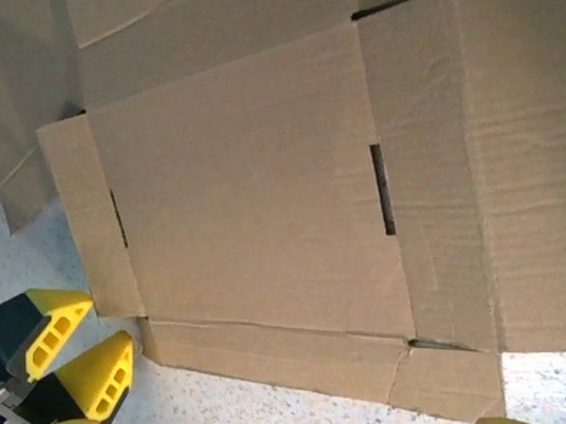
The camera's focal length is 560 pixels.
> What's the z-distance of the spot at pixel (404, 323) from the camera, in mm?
Roughly 256 mm.
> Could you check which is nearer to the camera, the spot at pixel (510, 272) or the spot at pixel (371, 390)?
The spot at pixel (510, 272).
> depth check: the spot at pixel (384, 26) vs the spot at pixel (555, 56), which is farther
The spot at pixel (384, 26).
